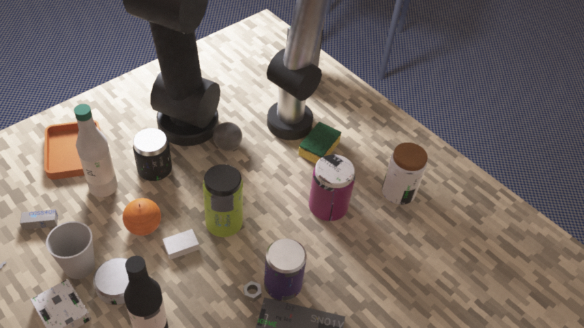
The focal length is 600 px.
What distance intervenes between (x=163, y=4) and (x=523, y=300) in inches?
34.86

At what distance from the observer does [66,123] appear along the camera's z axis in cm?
136.6

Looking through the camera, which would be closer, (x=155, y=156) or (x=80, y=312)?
(x=80, y=312)

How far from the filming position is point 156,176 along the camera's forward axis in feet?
4.22

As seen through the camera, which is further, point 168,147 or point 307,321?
point 168,147

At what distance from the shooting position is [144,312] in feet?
3.17

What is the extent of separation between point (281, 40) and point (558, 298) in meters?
0.95

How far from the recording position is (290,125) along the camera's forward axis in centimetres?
139.4

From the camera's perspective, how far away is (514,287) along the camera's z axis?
3.913 ft

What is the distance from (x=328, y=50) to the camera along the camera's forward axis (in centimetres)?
285.0

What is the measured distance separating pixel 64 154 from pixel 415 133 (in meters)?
0.82

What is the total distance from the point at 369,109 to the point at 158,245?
2.064 feet

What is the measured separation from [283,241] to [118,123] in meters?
0.55

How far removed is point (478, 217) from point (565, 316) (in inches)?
10.26

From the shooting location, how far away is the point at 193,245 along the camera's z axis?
3.877ft

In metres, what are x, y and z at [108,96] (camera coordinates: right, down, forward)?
(-0.450, -0.165, 1.464)

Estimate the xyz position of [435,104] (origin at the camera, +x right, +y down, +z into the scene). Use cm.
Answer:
(63.6, -26.5, 265.5)

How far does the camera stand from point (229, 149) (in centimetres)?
134.7

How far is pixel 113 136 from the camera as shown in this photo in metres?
1.38

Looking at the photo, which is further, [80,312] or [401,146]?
[401,146]

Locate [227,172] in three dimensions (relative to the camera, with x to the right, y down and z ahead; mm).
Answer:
(-123, 16, 1140)
